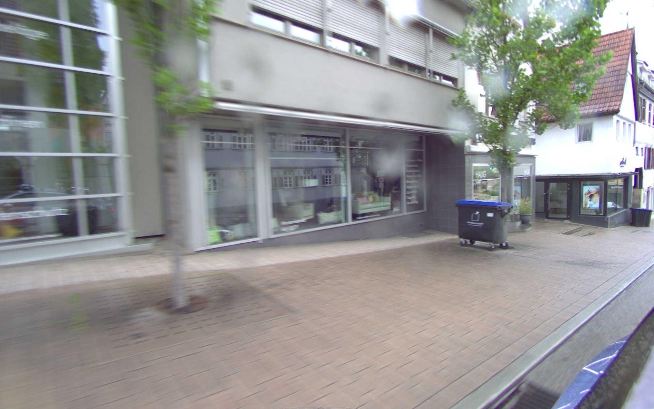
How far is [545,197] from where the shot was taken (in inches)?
876

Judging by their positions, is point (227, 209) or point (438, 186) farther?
point (438, 186)

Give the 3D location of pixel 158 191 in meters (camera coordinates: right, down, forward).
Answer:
(-3.71, -0.20, 7.64)

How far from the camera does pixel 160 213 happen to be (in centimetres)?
769

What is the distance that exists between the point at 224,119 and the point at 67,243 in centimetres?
370

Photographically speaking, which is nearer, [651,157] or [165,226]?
[165,226]

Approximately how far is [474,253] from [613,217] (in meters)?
14.2

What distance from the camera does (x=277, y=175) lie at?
31.8ft

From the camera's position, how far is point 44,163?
7470 millimetres

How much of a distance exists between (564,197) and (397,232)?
17987mm

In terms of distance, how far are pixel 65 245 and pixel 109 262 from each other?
3.16ft

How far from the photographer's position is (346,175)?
32.3 feet

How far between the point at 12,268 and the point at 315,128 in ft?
22.2

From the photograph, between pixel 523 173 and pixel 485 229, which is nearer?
pixel 485 229

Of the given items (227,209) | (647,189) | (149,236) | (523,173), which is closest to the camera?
(149,236)

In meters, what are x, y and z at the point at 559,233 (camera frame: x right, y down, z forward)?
(8.99, 1.21, 12.85)

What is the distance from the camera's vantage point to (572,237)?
39.1 ft

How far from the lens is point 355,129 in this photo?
10.3 m

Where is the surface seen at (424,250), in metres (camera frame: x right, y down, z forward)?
(2.61, 1.21, 8.62)

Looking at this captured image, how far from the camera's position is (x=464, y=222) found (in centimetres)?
964

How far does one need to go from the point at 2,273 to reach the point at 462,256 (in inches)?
334

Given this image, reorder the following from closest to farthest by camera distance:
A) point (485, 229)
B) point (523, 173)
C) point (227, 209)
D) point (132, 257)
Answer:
1. point (132, 257)
2. point (485, 229)
3. point (227, 209)
4. point (523, 173)

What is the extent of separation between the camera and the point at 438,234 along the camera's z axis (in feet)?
37.9
